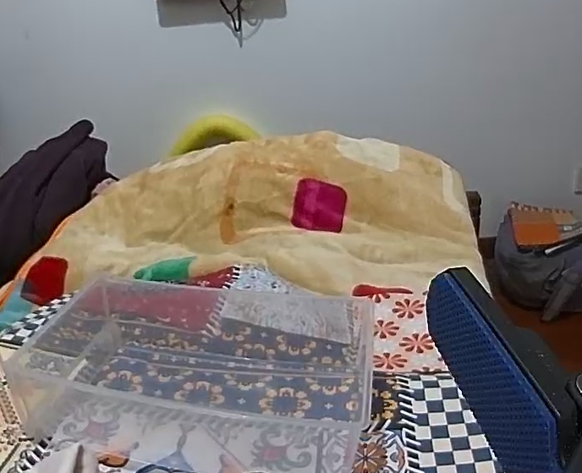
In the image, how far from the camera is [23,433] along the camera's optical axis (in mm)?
373

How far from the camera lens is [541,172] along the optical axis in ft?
5.44

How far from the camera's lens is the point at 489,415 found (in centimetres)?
9.4

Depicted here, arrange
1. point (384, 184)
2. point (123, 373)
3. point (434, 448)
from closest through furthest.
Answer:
1. point (434, 448)
2. point (123, 373)
3. point (384, 184)

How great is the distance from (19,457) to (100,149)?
2.944 feet

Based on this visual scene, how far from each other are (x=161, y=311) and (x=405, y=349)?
11.03 inches

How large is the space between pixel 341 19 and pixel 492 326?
5.152ft

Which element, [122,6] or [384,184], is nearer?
[384,184]

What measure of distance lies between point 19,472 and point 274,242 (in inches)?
20.20

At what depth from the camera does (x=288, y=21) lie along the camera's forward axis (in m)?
1.53

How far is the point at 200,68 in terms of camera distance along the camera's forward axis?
161.5cm

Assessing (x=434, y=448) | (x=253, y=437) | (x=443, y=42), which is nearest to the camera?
(x=253, y=437)

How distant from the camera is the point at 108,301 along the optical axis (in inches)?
19.31

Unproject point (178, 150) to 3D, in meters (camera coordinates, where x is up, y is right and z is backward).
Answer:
(0.285, -0.373, -1.702)

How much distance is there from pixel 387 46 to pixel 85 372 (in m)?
1.39

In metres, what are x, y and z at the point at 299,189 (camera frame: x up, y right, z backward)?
(0.076, 0.013, -0.867)

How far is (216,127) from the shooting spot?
1664 millimetres

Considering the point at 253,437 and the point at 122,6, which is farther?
the point at 122,6

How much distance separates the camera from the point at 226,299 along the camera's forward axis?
1.558ft

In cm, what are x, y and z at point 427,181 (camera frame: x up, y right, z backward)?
(9.0, 24.3, -90.6)

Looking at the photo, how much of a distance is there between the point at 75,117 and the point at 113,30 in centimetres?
35.4

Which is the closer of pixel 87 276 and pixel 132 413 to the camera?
pixel 132 413

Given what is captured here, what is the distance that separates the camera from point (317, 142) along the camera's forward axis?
36.66 inches
